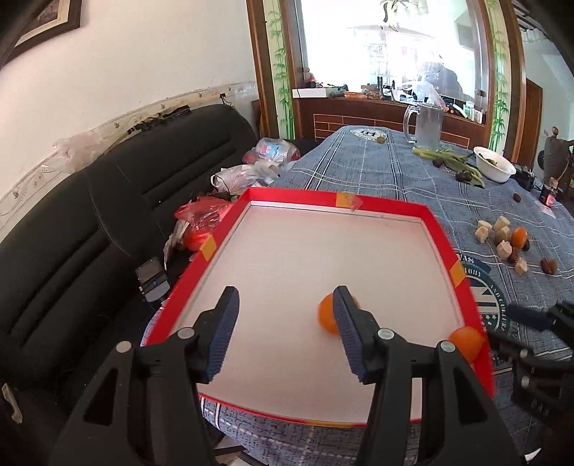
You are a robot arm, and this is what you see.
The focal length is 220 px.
**Say the depth of pixel (x=398, y=288). (in centimeters) Answer in a sentence.**
The z-distance from the camera to pixel (x=398, y=288) is 19 cm.

**Find how much deeper pixel (x=235, y=89) is than pixel (x=153, y=151) in this image. (in centimeters) Answer in a sentence.**
The difference in camera distance, pixel (x=235, y=89) minus pixel (x=153, y=151), is 58 cm.

**From where this photo was taken, how far away is pixel (x=380, y=227) in centimeters? Answer in a sentence.**
The range from the camera to pixel (x=380, y=227) is 26 cm.

**Pixel (x=281, y=153) — depth in centimeters? Answer in a sentence.**
Relative to the camera, pixel (x=281, y=153) sits at a depth of 99 cm.

**Could you figure out which of pixel (x=443, y=121) and pixel (x=466, y=227) is farther away? Answer in a sentence.**
When pixel (x=443, y=121) and pixel (x=466, y=227) are compared by camera distance, the farther is pixel (x=443, y=121).

**Taking depth into account, what's the distance between pixel (x=235, y=89) and pixel (x=466, y=227) in centimeters? Answer in a sentence.**
Pixel (x=235, y=89) and pixel (x=466, y=227) are 165 cm apart.

